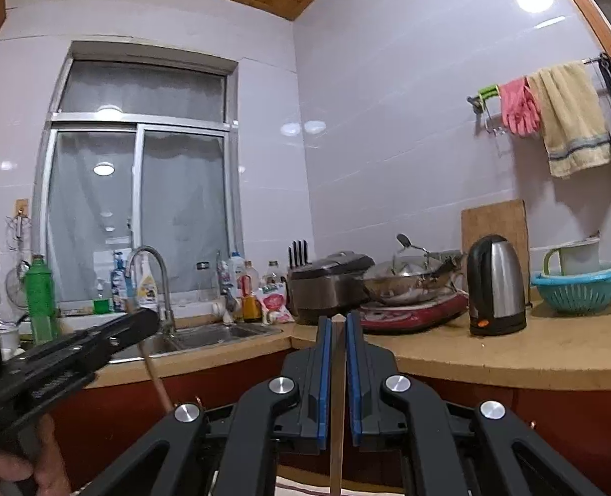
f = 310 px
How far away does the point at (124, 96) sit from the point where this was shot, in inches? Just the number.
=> 55.8
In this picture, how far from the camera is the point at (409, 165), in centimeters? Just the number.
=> 121.5
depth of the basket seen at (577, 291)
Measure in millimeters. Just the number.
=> 492
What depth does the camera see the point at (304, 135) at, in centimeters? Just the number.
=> 184.1
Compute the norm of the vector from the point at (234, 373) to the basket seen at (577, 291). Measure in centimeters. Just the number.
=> 95.1
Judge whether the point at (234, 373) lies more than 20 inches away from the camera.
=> yes
